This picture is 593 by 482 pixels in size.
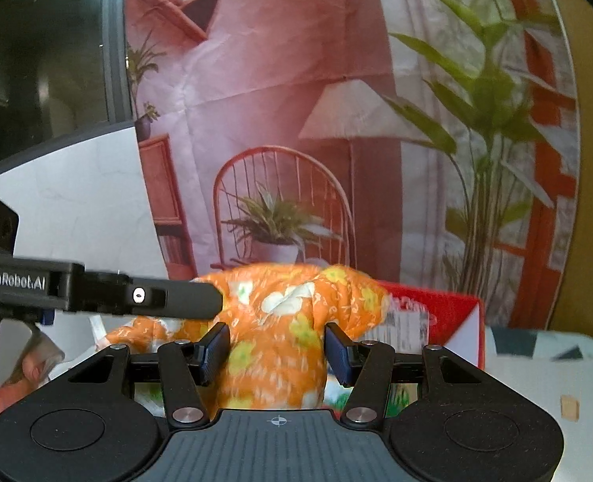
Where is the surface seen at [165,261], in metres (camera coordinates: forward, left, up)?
(1.055, 0.503, -0.076)

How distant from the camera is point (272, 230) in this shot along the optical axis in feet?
2.521

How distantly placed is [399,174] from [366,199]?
0.094m

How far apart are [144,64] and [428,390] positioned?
1.080 m

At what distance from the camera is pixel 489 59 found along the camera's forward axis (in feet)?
1.255

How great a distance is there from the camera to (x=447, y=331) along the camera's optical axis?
36.7 centimetres

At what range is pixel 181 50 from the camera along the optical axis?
681 millimetres

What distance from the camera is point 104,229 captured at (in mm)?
1064

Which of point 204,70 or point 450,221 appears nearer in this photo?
point 450,221

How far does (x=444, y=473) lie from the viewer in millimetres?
34

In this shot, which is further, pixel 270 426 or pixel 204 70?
pixel 204 70

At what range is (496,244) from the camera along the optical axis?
0.505 metres

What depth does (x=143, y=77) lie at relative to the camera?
2.559ft

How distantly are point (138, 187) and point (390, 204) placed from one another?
999 mm

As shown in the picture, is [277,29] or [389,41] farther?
[277,29]

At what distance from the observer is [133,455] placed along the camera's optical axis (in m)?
0.036

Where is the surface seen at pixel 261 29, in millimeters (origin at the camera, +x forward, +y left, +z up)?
(565, 71, 503)

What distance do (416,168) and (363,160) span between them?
0.369ft

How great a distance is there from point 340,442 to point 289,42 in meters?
0.701

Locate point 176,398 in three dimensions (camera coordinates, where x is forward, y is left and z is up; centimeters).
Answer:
(5.8, 2.8, -3.7)

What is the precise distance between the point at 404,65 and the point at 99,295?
59.7 cm

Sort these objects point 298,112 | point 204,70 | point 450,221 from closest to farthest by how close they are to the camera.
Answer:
point 450,221
point 298,112
point 204,70

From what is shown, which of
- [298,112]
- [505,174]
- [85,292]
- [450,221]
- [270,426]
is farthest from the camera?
[298,112]
